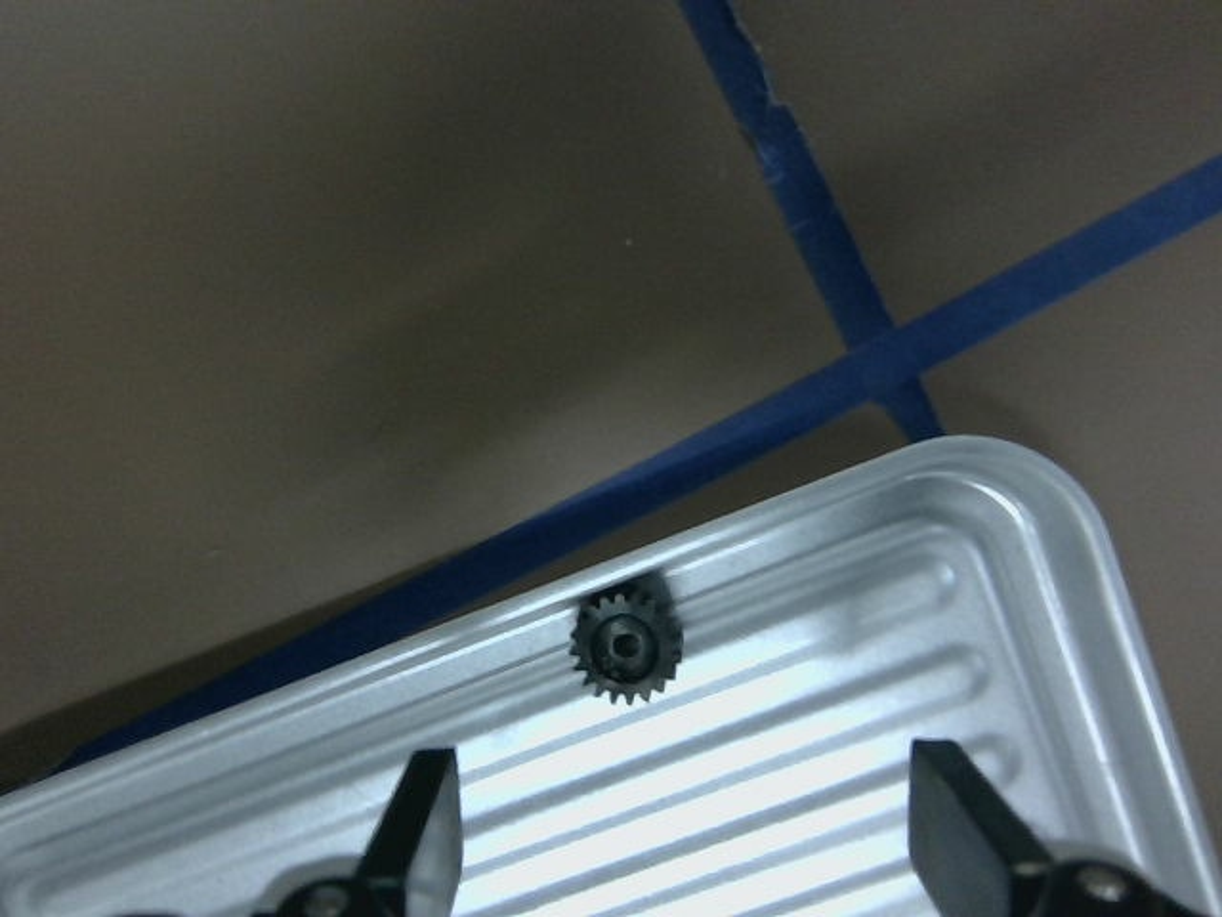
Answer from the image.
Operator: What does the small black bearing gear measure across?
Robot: Around 2.1 centimeters.
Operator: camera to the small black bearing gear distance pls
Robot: Around 17.1 centimeters.
